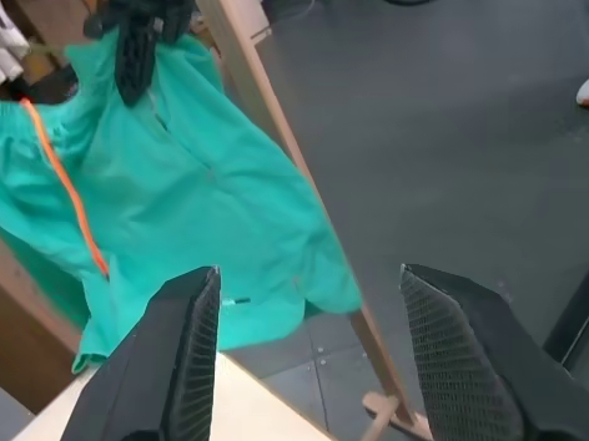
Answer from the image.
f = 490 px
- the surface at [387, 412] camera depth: 106.0 centimetres
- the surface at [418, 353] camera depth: 9.8 centimetres
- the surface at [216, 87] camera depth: 38.0 centimetres
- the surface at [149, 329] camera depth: 7.4 centimetres
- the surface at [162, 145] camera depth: 37.9 centimetres
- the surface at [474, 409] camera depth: 7.1 centimetres
